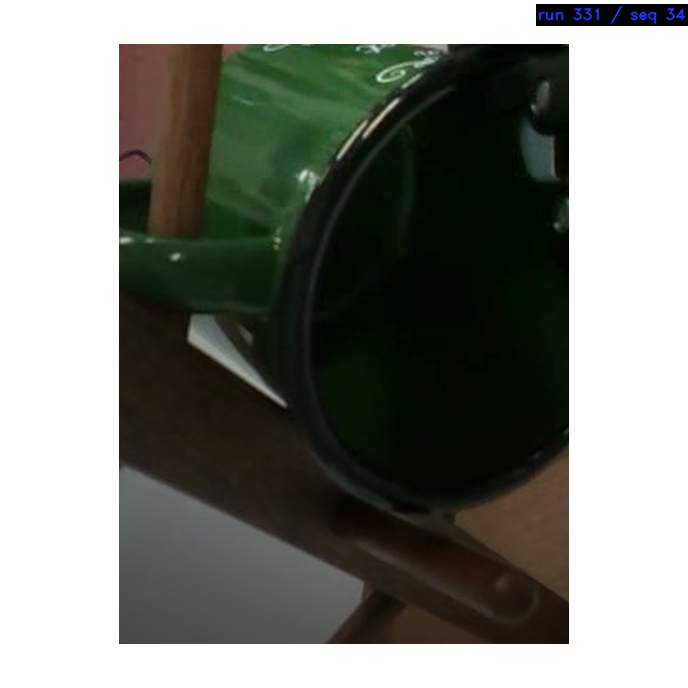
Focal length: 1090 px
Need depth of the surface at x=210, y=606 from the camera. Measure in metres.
0.495 metres
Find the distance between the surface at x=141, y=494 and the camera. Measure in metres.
0.535 metres
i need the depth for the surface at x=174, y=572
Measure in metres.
0.510 metres
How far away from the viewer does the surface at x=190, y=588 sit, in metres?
0.503 metres
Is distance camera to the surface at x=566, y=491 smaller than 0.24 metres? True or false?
false
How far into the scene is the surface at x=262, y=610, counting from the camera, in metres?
0.483 metres
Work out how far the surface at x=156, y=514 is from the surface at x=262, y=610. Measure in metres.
0.077 metres
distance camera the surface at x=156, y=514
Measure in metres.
0.527 metres
